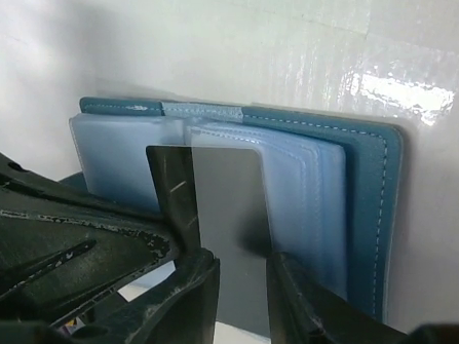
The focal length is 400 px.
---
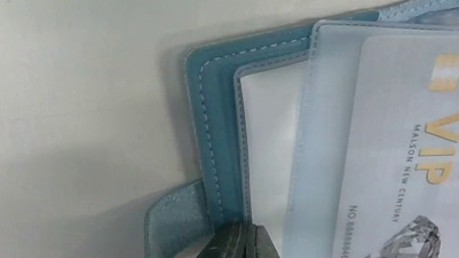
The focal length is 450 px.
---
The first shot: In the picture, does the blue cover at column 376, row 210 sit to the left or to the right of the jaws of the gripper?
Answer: right
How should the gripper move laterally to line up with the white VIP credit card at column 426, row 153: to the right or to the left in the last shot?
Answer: right
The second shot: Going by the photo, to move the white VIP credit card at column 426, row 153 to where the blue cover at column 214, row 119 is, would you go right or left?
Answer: left
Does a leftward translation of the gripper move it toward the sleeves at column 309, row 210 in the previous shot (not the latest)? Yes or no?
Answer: no
